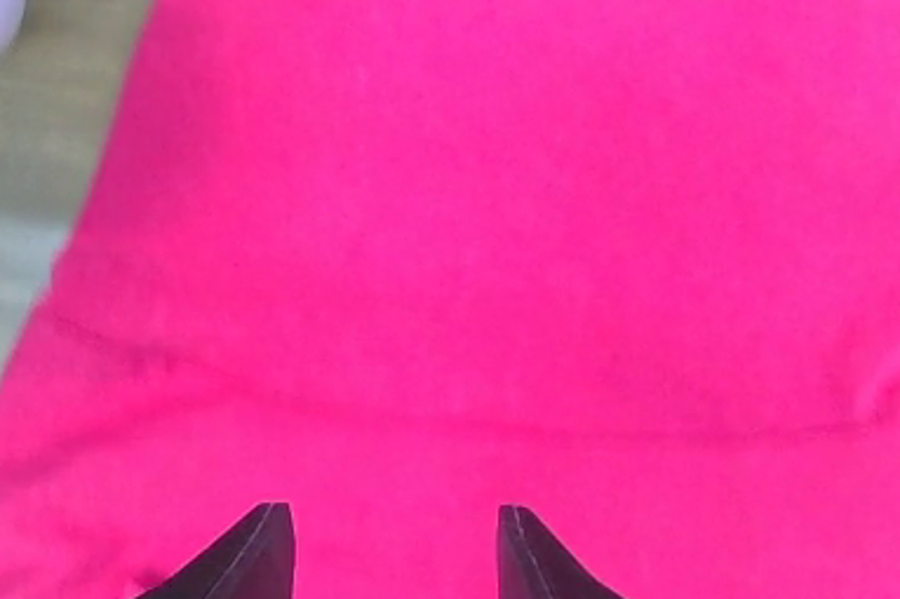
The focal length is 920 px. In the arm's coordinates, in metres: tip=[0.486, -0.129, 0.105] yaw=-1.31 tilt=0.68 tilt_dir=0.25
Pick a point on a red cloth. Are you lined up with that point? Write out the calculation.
Red cloth: pixel (548, 175)
Going straight down, the gripper lands at: (403, 421)
Offset right in the picture ≈ 0.035 m
Offset up in the picture ≈ 0.060 m
Picture right, in the arm's axes = (cos(yaw), sin(yaw)) = (cos(-1.31), sin(-1.31)) = (0.258, -0.966)
Picture up, in the arm's axes = (-sin(yaw), cos(yaw)) = (0.966, 0.258)
Move = offset right · picture right + offset up · picture up = 0.035 · (0.258, -0.966) + 0.060 · (0.966, 0.258) = (0.067, -0.018) m
Target = tip + move = (0.486, -0.129) + (0.067, -0.018) = (0.553, -0.147) m
Distance to move = √(0.067² + (-0.018)²) = 0.069 m
Lined up (within 0.02 m)? 0.069 ≥ 0.02, so no
